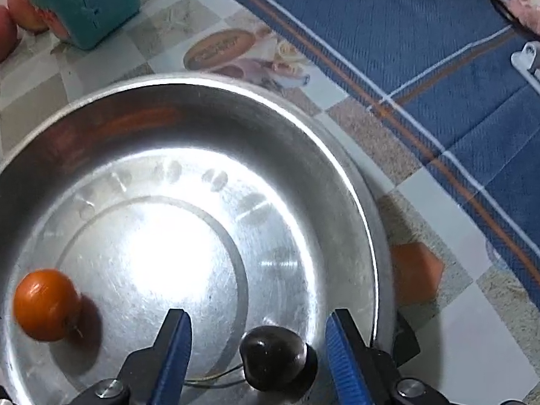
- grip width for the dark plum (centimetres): 2.6
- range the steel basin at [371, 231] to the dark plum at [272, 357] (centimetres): 6.1
